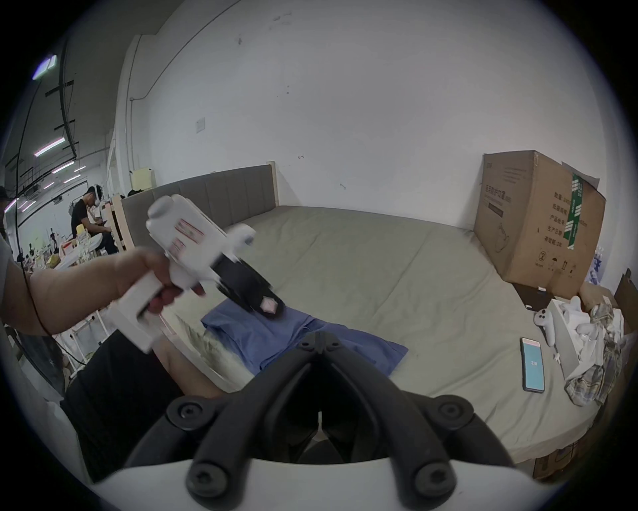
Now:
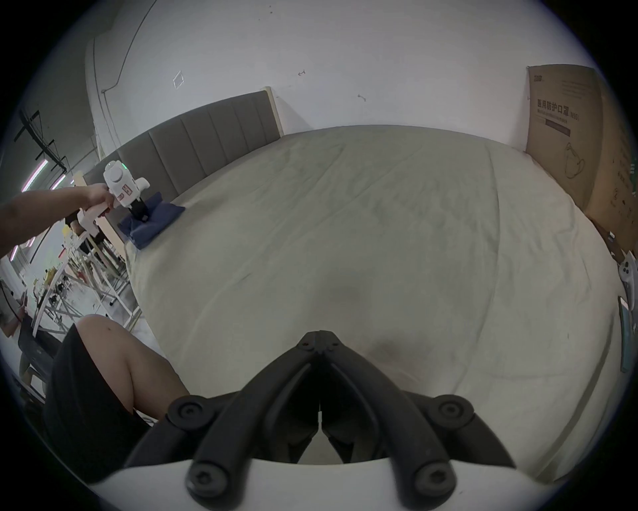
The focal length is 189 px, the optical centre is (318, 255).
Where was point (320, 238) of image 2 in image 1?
[287, 298]
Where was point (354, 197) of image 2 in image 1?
[308, 278]
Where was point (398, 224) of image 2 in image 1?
[324, 296]
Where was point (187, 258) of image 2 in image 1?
[214, 296]
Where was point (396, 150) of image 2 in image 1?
[348, 243]
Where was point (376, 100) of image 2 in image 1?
[353, 190]
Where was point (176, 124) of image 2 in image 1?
[200, 183]
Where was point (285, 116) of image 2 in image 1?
[282, 190]
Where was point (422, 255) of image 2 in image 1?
[328, 311]
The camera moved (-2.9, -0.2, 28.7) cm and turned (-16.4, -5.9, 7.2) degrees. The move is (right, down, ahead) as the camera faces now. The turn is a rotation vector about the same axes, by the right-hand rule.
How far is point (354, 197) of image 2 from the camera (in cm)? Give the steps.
In image 1: (308, 278)
Lens distortion: small
With the camera's turn undone = (308, 278) rotated by (16.4, 5.9, -7.2) degrees = (327, 223)
Disparity in x = 327 − 354 = -27 px
Pixels from centre = 327 − 318 = 9 px
Depth = (focal length × move right − pixels from centre × move ahead) ÷ disparity = (189 × (-2.9) − 9 × 28.7) ÷ (-27) = (-548.1 − 258.3) ÷ (-27) = -806.4 ÷ (-27) = 29.9 cm
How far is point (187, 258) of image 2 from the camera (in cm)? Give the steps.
In image 1: (214, 296)
Lens distortion: too large to triangulate
Depth by eye ≈ 27.8 cm
